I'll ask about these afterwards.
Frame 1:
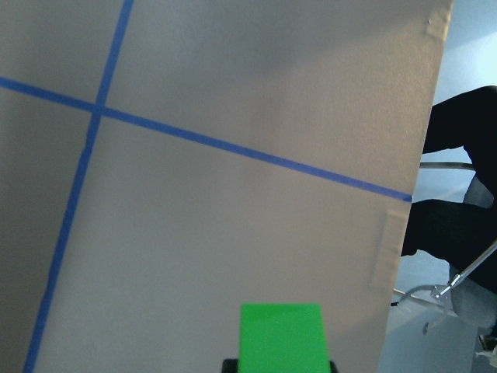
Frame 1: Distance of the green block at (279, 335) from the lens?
Looks like 142 mm.
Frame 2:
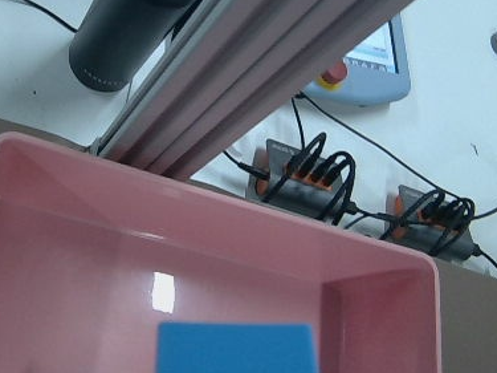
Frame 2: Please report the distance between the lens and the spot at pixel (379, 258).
I'd estimate 470 mm.
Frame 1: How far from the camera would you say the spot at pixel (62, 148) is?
Somewhere near 380 mm.
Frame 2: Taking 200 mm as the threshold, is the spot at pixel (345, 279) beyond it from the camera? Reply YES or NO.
YES
